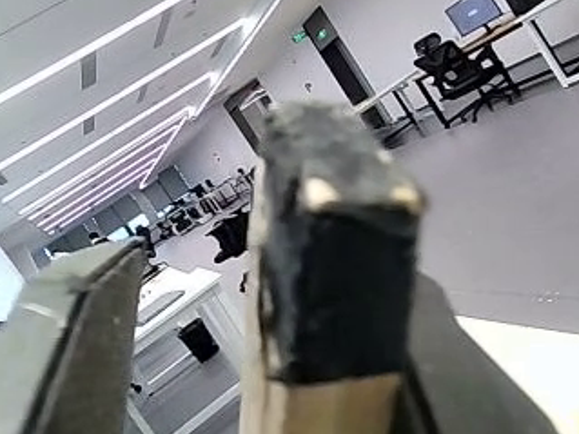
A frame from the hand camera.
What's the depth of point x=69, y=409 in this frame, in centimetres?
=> It's roughly 6.3 centimetres from the lens.
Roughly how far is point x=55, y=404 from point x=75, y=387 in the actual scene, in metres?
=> Looks like 0.005 metres.
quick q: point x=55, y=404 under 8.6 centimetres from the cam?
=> Yes.
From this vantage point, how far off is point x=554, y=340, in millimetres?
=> 623 millimetres from the camera.
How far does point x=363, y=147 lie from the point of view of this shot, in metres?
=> That's 0.063 metres.
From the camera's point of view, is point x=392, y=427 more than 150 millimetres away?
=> No.
